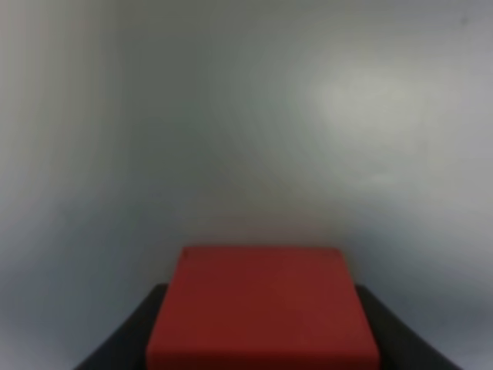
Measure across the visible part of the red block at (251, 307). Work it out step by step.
True size ≈ 4.2 cm
Endpoints: (161, 307), (361, 307)
Size in the image = 361 − 161 = 200 px
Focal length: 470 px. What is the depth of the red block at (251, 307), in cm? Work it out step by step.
Depth = focal length × true size / size in the image = 470 × 4.2 / 200 = 9.9 cm
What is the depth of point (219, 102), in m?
0.112
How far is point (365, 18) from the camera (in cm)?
10.4
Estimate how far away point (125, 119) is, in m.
0.115
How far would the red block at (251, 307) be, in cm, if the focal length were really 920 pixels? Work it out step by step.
Depth = focal length × true size / size in the image = 920 × 4.2 / 200 = 19.3 cm
